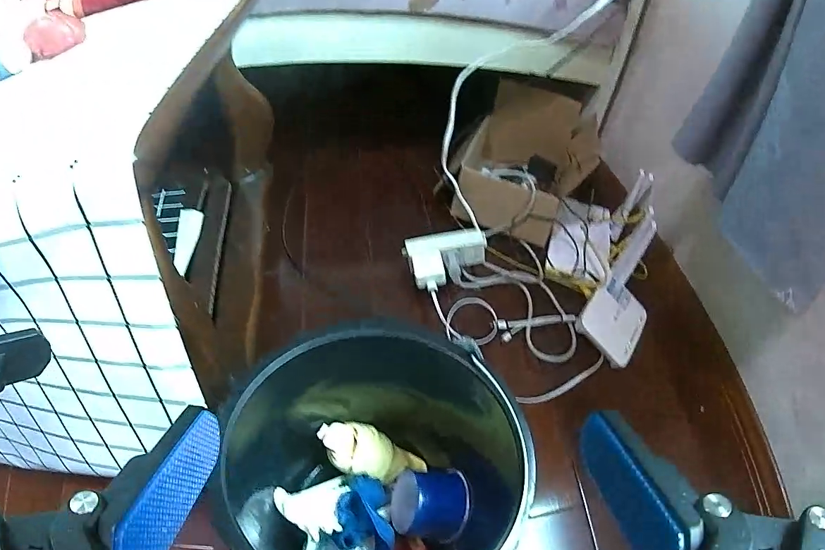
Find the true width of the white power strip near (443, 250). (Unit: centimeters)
Around 8.0cm.

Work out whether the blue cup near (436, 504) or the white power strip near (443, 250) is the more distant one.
The white power strip.

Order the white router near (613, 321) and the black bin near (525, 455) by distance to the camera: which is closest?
The black bin.

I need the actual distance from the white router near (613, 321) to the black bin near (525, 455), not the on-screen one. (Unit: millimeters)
Around 453mm.

